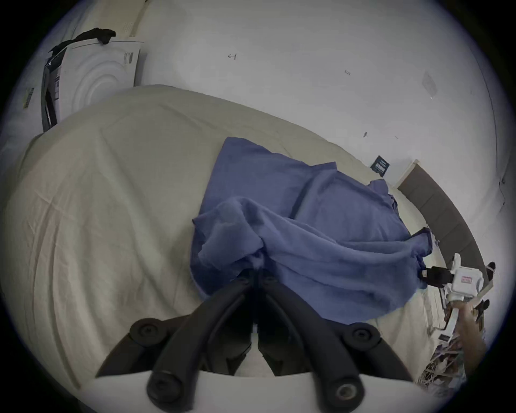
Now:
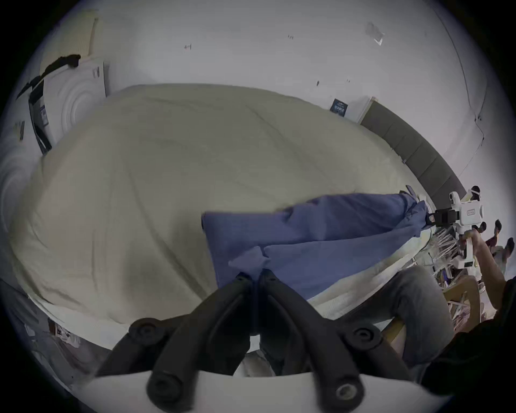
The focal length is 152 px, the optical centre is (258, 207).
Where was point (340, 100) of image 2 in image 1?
[383, 158]
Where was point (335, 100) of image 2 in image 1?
[379, 157]
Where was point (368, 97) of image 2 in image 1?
[411, 159]
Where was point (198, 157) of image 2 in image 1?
[144, 276]
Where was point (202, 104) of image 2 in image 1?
[218, 132]
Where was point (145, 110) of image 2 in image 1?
[139, 122]
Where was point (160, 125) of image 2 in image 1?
[132, 156]
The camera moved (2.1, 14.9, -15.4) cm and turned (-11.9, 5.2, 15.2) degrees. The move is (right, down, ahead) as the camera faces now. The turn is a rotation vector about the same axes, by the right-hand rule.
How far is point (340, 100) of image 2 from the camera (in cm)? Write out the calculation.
In image 1: (383, 158)
Lens distortion: too large to triangulate
Depth ≈ 100.9 cm
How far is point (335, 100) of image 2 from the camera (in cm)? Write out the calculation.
In image 1: (379, 157)
Lens distortion: too large to triangulate
Depth ≈ 100.8 cm
